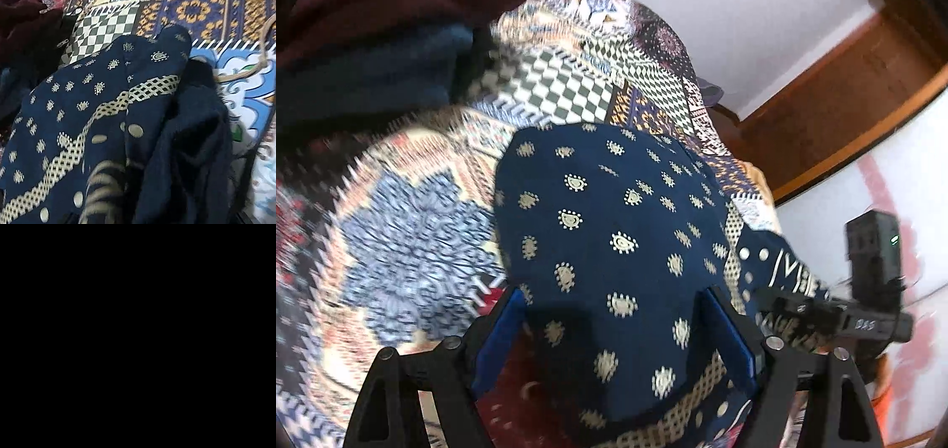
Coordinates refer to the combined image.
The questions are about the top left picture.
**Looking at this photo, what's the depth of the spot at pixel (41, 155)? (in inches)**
6.4 inches

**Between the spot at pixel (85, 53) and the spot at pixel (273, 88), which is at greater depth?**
the spot at pixel (85, 53)

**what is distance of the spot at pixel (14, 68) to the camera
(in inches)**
11.8 inches

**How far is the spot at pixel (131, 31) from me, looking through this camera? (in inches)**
10.7 inches

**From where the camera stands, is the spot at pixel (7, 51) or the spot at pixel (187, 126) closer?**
the spot at pixel (187, 126)

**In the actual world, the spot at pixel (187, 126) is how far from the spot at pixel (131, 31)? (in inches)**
7.7 inches

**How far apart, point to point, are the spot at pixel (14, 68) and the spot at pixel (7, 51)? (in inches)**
1.3 inches

